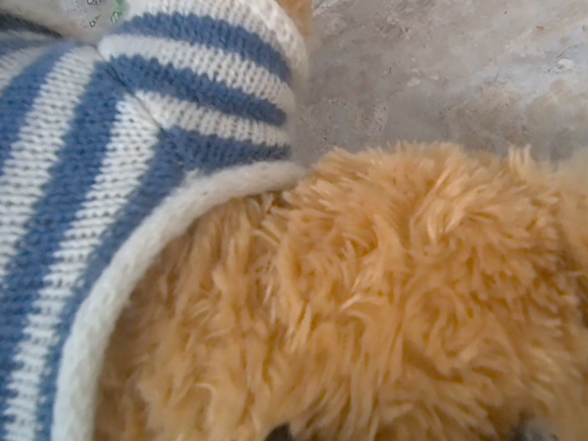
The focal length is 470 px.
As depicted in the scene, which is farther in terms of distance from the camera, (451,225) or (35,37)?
(35,37)

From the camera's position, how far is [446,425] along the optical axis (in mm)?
84

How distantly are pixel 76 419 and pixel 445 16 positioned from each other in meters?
0.205

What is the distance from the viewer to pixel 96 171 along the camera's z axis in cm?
10.7

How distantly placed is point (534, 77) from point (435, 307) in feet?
0.491

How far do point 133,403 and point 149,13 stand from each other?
8.1 centimetres

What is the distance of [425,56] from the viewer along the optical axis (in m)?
0.212

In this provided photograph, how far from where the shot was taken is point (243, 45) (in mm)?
115

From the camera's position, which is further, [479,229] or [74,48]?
[74,48]

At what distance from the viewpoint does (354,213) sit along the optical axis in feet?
0.326

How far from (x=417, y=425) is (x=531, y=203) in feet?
0.158

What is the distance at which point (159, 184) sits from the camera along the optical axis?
10.4 cm

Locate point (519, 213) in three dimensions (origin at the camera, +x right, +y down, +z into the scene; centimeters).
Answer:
(4.8, -0.1, 9.2)

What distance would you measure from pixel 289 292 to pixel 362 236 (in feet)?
0.059

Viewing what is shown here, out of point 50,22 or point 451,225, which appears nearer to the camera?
point 451,225

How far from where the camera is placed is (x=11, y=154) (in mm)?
109

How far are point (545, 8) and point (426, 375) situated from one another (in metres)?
0.188

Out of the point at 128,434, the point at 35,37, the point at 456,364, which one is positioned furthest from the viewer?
the point at 35,37

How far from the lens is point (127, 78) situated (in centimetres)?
11.1

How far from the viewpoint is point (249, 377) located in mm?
97

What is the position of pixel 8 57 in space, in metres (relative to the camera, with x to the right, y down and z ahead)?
(-0.063, -0.036, 0.121)

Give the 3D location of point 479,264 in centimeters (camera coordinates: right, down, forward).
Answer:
(3.7, 0.8, 8.8)

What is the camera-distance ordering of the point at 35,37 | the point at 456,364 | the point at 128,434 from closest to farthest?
the point at 456,364
the point at 128,434
the point at 35,37
